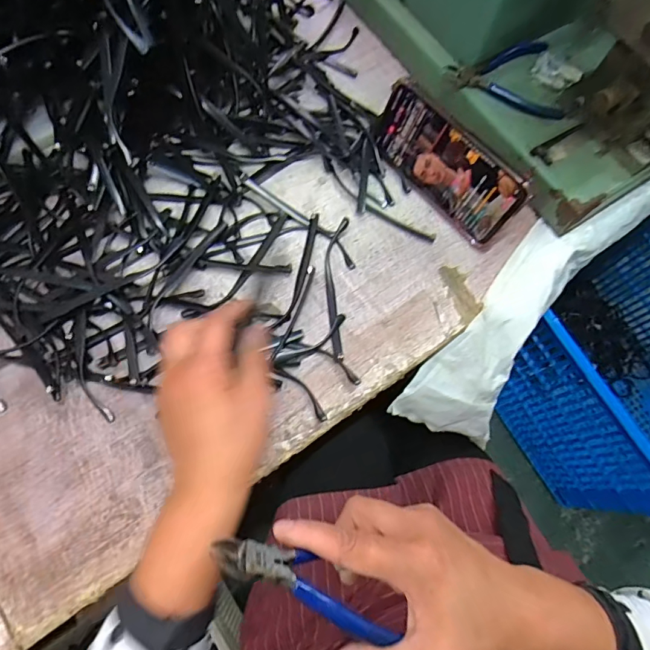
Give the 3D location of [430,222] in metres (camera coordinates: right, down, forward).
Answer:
(0.106, -0.103, 0.453)

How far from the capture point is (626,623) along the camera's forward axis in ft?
0.836

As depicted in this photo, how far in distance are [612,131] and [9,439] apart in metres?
0.601

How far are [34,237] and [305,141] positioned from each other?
0.900ft

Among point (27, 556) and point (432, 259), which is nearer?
point (27, 556)

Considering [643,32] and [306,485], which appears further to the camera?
[306,485]

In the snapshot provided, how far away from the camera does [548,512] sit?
1093 millimetres

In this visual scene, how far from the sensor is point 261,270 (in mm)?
424

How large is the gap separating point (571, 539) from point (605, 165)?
0.977 meters

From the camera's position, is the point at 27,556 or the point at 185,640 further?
the point at 27,556

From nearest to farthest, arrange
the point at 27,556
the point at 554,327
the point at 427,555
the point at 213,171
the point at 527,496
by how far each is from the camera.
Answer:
the point at 427,555, the point at 27,556, the point at 213,171, the point at 554,327, the point at 527,496

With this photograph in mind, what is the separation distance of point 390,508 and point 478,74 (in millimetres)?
435

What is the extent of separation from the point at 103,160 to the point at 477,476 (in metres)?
0.505

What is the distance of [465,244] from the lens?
1.472ft

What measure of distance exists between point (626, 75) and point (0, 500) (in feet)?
2.062

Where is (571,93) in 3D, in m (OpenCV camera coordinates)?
(0.249, -0.233, 0.453)

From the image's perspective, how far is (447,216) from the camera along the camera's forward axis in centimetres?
45.4

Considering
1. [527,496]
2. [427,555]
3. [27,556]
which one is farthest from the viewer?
[527,496]

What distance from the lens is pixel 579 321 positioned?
122.9 cm

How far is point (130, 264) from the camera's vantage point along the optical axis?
415mm

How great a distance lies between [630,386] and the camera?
1.200 meters

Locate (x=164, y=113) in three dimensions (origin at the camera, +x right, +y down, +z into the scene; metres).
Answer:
(-0.161, -0.212, 0.451)

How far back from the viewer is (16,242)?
40.4cm
